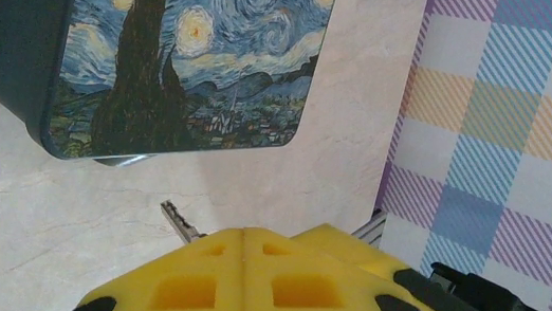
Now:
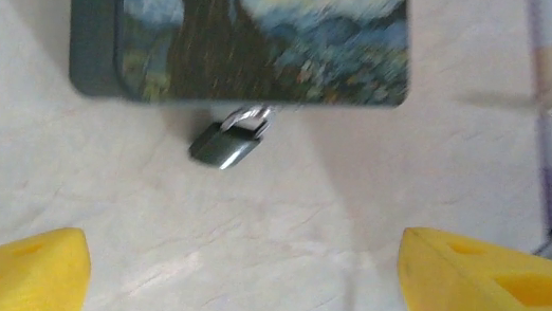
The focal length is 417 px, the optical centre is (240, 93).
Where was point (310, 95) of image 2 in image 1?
[213, 142]
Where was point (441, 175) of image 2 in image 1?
[307, 170]
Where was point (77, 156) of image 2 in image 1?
out of view
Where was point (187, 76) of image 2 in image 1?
[108, 134]
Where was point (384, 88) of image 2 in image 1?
[277, 131]
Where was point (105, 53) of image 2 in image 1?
[32, 106]
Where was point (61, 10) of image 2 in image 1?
out of view
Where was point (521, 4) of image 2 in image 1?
[414, 31]
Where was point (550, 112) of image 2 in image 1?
[407, 121]
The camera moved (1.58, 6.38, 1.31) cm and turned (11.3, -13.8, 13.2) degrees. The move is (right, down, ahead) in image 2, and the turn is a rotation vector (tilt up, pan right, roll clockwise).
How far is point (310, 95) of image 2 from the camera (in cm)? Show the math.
Same point in image 1: (213, 142)
Lens distortion: small
With the camera's turn undone = (213, 142) rotated by (-11.3, 13.8, -13.2) degrees = (337, 223)
Parallax in y = 223 - 95 = 128 px
Pixels from centre = 223 - 93 = 130 px
Depth = (focal length * move down - pixels from centre * move ahead) / parallax = (417 * 6.38 - 130 * 1.31) / 128 = (2660.46 - 170.3) / 128 = 2490.16 / 128 = 19.5 cm
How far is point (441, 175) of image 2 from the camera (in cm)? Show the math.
Same point in image 1: (307, 170)
Lens distortion: small
With the camera's turn undone = (307, 170) rotated by (-11.3, 13.8, -13.2) degrees = (452, 236)
Parallax in y = 236 - 175 = 61 px
Pixels from centre = 236 - 93 = 143 px
Depth = (focal length * move down - pixels from centre * move ahead) / parallax = (417 * 6.38 - 143 * 1.31) / 61 = (2660.46 - 187.33) / 61 = 2473.13 / 61 = 40.5 cm
